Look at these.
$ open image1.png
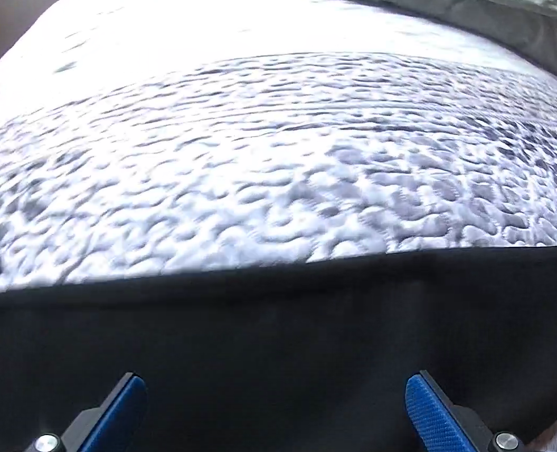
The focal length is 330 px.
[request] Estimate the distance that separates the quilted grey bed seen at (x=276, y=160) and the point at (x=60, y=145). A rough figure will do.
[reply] Approximately 24 cm
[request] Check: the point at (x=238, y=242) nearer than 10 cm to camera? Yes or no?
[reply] No
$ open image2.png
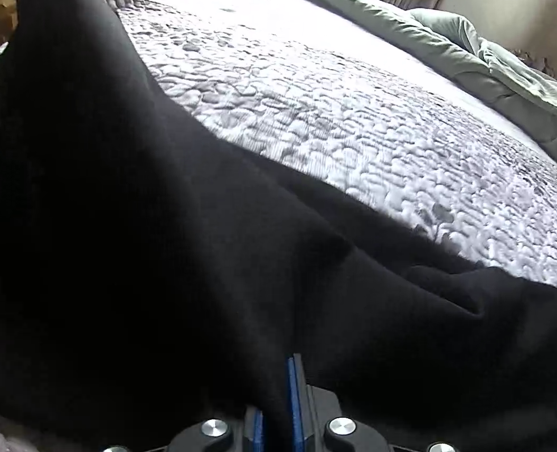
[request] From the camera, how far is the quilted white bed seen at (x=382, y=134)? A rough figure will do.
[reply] Approximately 34 cm
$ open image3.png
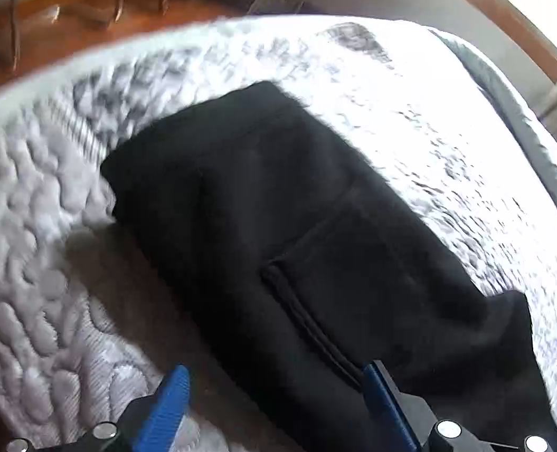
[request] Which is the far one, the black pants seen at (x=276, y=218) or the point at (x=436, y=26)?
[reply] The point at (x=436, y=26)
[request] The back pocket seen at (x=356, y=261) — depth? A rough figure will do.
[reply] Approximately 19 cm
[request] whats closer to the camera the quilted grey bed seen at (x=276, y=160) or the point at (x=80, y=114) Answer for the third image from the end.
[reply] The quilted grey bed seen at (x=276, y=160)
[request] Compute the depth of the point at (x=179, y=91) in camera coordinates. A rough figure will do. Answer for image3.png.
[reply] Approximately 26 cm
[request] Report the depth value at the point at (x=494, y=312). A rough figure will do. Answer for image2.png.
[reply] Approximately 16 cm
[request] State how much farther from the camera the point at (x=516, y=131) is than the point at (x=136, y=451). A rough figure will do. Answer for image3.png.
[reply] Approximately 90 cm
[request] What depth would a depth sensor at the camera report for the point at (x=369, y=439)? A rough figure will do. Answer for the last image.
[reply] Approximately 15 cm
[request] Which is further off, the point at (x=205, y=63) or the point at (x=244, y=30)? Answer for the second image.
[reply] The point at (x=244, y=30)
